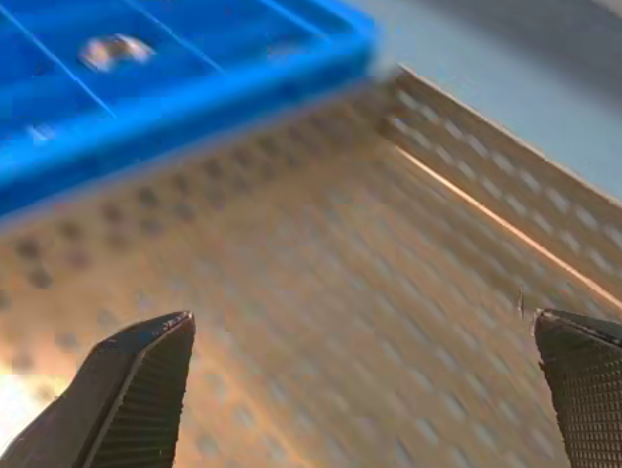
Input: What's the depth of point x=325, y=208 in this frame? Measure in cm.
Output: 27.2
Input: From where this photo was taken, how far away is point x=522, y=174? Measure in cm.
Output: 26.7
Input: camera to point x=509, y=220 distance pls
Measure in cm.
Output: 28.1
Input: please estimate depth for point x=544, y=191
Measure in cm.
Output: 26.2
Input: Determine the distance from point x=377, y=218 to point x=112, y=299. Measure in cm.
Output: 13.5
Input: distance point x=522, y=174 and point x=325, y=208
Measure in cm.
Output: 10.1
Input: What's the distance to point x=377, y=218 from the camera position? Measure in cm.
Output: 27.4
